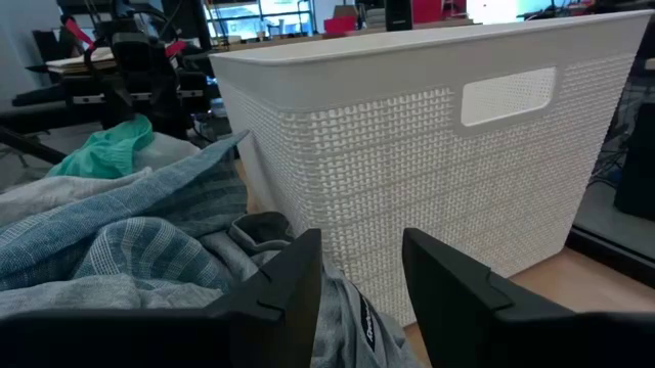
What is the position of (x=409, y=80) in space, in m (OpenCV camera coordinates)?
(0.043, -0.057, 0.180)

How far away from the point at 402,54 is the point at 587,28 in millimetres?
144

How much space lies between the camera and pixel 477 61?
19.2cm

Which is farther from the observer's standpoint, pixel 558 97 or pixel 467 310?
pixel 558 97

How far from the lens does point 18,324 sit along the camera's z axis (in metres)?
0.034

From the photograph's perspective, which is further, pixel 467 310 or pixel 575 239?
pixel 575 239

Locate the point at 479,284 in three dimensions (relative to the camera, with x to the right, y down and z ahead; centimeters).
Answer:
(3.0, 2.0, 6.7)

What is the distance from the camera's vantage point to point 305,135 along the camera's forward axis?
0.173 m

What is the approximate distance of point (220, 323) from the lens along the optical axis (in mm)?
34

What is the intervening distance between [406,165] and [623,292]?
0.789 ft

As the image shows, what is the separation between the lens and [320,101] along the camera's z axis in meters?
0.165

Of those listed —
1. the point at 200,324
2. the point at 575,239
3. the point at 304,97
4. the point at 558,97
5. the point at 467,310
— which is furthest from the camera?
the point at 575,239

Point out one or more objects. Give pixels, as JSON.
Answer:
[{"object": "grey-blue garment", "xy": [123, 256]}]

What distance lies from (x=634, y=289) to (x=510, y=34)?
0.249m

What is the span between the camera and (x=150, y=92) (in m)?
0.483

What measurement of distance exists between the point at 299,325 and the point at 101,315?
0.139 feet

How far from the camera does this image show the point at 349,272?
219 mm

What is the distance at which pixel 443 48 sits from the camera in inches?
7.04
